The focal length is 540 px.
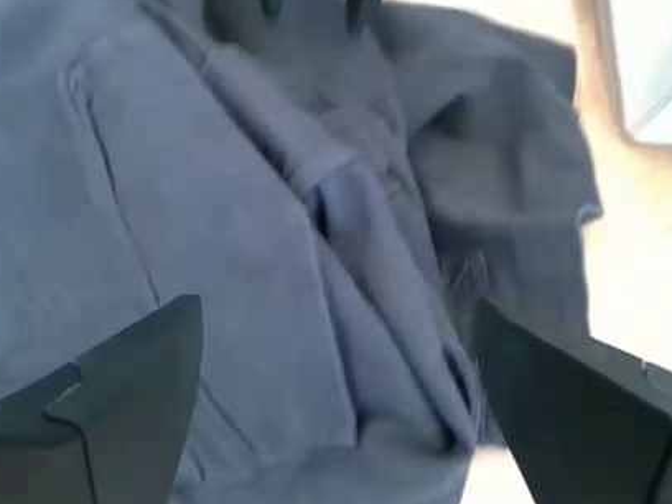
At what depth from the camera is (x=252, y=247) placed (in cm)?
16.7

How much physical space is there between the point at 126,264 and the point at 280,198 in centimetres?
5.4

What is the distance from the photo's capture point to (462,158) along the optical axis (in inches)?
11.22

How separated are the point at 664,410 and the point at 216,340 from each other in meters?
0.13

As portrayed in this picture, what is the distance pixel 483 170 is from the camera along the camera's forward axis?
0.929 feet

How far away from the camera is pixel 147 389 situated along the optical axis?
73 millimetres

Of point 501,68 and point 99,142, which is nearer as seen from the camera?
point 99,142

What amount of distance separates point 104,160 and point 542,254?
17.2 cm

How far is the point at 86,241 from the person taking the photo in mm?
163

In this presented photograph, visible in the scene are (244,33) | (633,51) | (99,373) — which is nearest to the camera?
(99,373)

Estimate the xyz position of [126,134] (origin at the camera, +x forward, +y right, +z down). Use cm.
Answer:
(16.2, -6.7, -3.7)

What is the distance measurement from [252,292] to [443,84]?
172 millimetres

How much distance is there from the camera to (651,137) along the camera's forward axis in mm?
328

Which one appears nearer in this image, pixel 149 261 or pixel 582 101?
pixel 149 261

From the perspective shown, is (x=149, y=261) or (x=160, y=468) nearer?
(x=160, y=468)

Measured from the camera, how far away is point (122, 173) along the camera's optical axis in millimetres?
163

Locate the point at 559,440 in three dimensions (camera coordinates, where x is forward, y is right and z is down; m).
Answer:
(0.082, 0.033, 0.028)

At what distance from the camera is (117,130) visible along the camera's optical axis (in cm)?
16.2

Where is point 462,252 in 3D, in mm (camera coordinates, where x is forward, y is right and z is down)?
(242, 55, 0)

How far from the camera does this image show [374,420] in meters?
0.18

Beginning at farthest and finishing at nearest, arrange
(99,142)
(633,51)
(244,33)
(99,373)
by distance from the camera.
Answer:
(633,51)
(244,33)
(99,142)
(99,373)

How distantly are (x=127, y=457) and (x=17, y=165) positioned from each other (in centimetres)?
13.0
